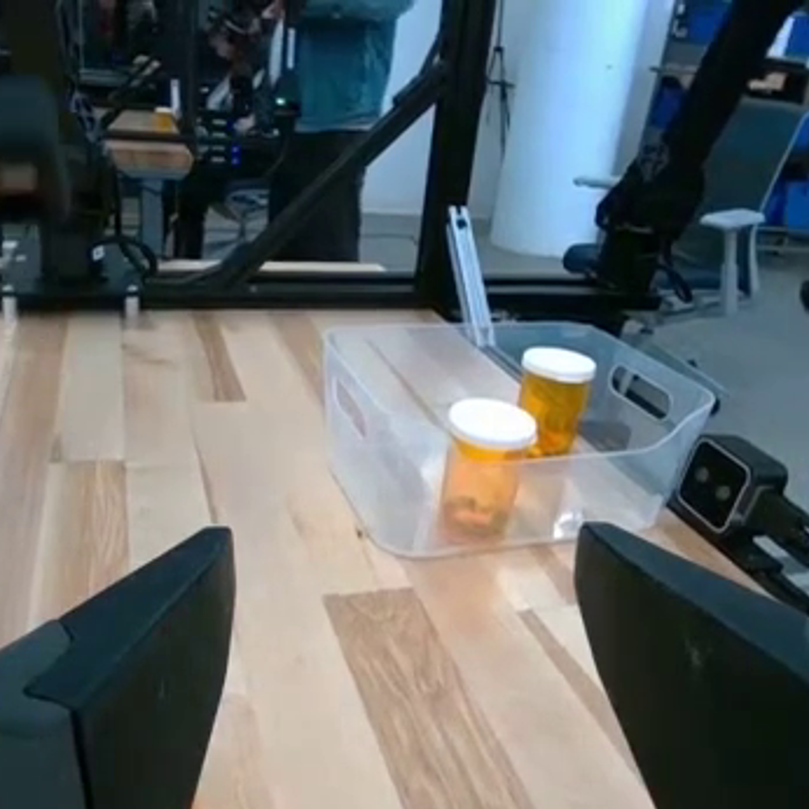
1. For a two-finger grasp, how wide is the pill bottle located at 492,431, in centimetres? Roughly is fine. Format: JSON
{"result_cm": 4}
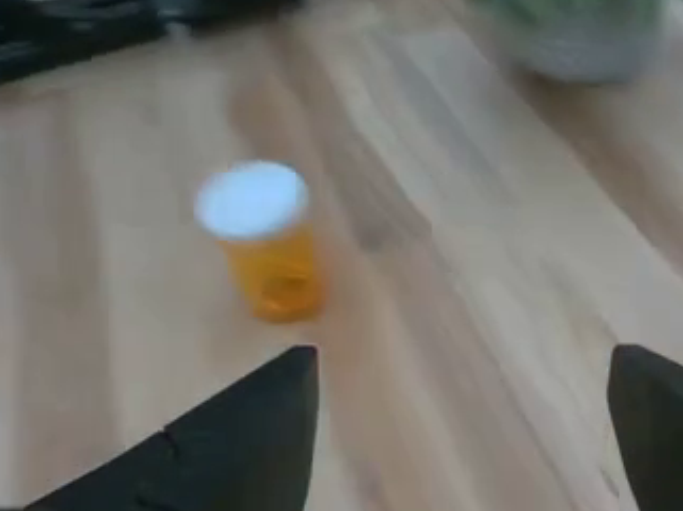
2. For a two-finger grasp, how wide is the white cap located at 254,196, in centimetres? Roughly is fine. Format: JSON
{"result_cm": 5}
